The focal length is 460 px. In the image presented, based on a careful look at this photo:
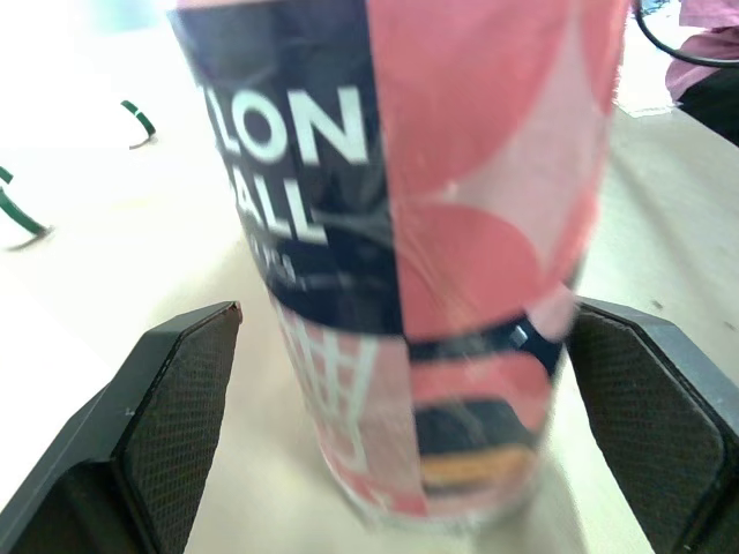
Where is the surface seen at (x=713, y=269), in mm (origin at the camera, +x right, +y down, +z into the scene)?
(105, -2, 137)

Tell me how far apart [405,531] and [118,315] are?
11.9 centimetres

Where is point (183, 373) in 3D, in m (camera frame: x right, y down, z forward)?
(-0.030, 0.015, 0.072)

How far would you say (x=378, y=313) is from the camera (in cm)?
6.2

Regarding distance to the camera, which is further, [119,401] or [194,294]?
[194,294]

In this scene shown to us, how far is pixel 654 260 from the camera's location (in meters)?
0.14

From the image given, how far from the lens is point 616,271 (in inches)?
5.59

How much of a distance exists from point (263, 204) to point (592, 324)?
2.44 inches

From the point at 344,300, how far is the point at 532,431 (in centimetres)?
4.2

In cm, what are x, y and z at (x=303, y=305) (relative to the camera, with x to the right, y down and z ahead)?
(-1.0, 0.4, 6.7)

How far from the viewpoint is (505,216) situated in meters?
0.06

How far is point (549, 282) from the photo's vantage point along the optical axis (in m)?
0.07

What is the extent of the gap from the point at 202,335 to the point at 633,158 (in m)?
0.19

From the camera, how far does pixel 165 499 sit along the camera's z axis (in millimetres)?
65

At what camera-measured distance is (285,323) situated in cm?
7.1

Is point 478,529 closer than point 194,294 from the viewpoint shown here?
Yes

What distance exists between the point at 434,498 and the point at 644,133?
20.2 centimetres

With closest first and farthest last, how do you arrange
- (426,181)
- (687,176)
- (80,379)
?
1. (426,181)
2. (80,379)
3. (687,176)

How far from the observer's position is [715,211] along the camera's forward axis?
15.7cm

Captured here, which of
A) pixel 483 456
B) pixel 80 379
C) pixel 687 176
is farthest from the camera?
pixel 687 176

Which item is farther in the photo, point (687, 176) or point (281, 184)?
point (687, 176)

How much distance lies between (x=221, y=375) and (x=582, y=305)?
73mm

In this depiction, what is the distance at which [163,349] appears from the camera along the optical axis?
0.07 meters
